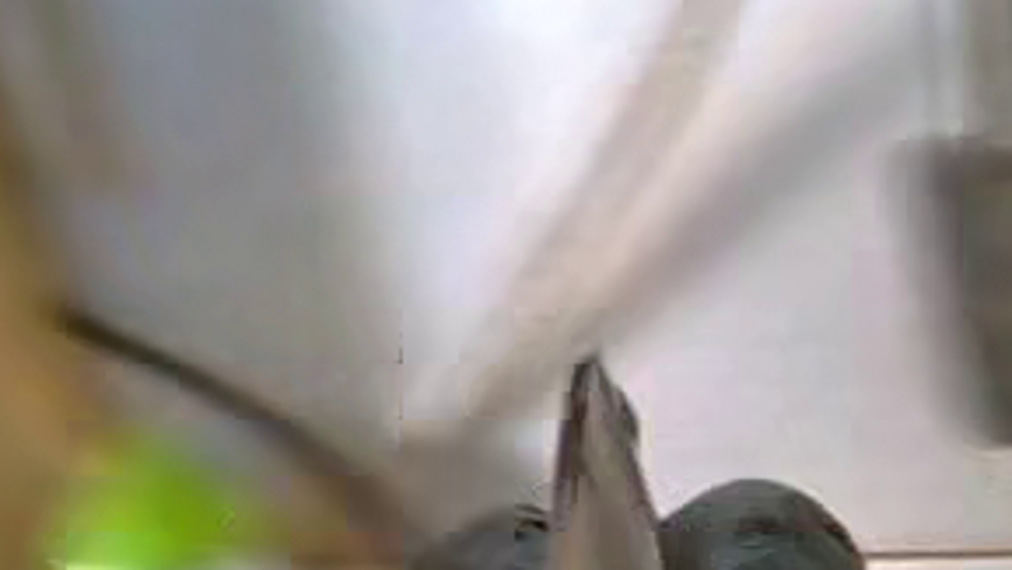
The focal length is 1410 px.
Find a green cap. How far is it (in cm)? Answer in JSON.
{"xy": [152, 526], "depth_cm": 33.9}
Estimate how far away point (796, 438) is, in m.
0.380
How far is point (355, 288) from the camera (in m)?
0.405
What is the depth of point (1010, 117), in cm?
30.9
